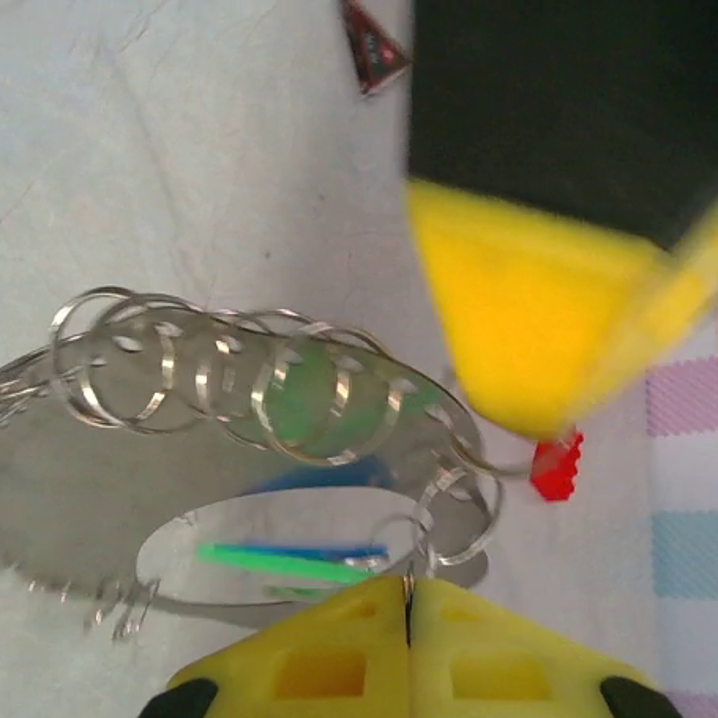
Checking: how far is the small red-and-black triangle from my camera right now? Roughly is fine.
Estimated at 40 centimetres.
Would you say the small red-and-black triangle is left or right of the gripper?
It's left for the small red-and-black triangle.
